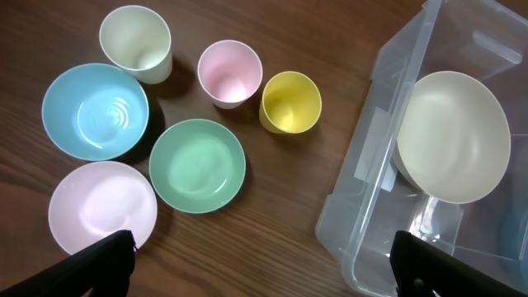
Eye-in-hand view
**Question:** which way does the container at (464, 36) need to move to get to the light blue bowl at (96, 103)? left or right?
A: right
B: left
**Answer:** B

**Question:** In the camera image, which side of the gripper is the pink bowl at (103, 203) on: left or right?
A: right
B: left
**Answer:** B

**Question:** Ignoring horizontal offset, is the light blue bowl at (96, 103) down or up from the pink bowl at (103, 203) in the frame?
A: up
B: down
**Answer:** A

